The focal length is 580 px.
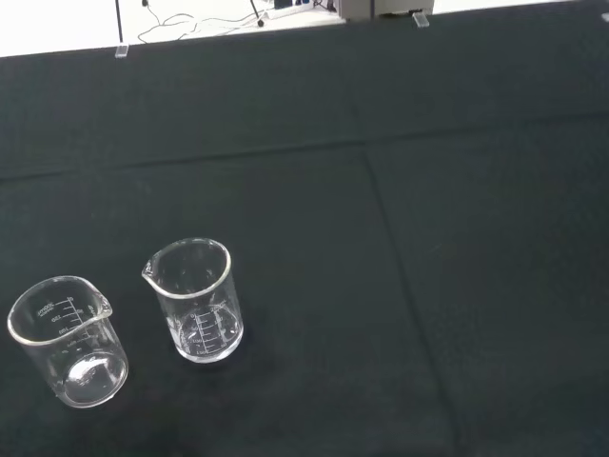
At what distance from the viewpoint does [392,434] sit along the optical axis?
463 mm

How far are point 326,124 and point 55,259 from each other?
376 mm

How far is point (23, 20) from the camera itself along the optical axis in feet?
8.858

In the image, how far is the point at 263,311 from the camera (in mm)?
557

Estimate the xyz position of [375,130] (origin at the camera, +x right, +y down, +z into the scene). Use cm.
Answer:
(8.9, -13.0, 76.4)

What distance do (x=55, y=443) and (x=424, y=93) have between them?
62.3 centimetres

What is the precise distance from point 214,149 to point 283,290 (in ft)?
0.857

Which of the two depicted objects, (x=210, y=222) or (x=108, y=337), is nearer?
(x=108, y=337)

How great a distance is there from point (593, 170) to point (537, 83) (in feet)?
0.648

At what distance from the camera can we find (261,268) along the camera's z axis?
1.966 ft

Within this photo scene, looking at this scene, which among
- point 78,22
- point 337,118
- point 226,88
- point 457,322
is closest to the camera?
point 457,322

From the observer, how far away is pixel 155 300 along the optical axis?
575 millimetres

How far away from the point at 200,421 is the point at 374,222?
281mm

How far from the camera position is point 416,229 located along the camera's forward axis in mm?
627

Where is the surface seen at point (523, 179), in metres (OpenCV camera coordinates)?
(0.251, -0.058, 0.677)

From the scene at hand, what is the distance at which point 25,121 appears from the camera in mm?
821

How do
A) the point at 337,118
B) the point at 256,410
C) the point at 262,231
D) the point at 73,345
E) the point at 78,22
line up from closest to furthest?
the point at 73,345
the point at 256,410
the point at 262,231
the point at 337,118
the point at 78,22

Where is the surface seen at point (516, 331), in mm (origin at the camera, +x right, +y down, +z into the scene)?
(188, 92, 528)

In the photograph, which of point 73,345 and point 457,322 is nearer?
point 73,345

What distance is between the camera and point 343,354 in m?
0.519

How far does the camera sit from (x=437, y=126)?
0.764 m

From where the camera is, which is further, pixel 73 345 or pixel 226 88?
pixel 226 88

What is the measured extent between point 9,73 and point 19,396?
2.006 ft
